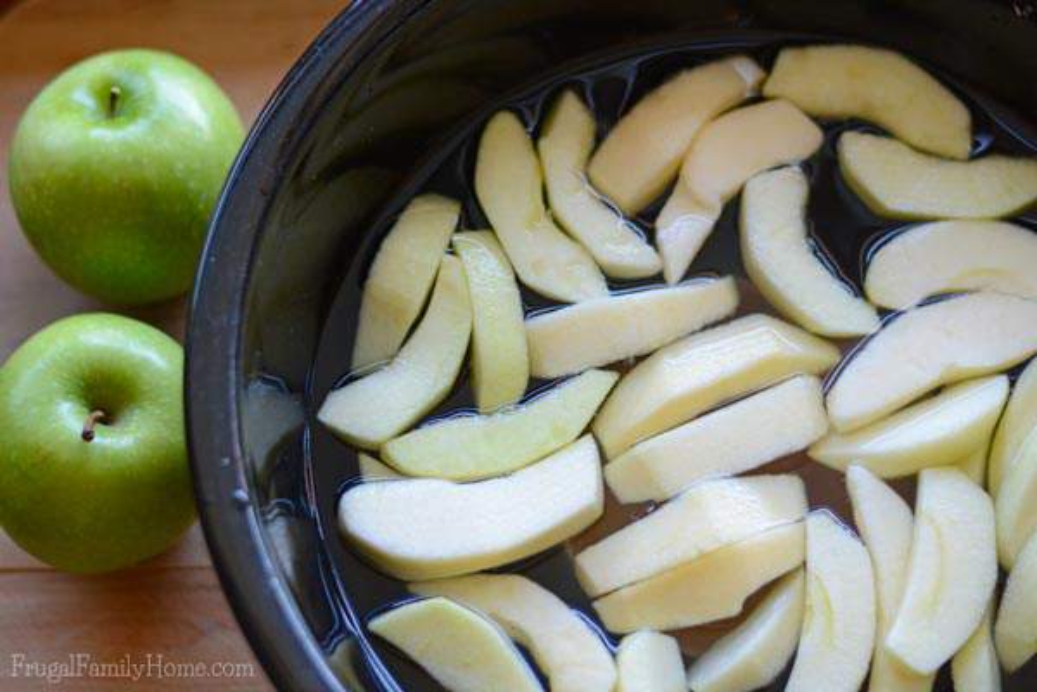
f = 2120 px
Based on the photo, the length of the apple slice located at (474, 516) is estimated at 7.0 cm.
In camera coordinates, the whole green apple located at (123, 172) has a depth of 60.8 cm.
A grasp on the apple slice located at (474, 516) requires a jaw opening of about 2.3 cm.
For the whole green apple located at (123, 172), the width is 7.3 cm.
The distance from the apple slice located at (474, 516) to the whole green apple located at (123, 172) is 14.2 cm.
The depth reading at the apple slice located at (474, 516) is 58.1 cm.
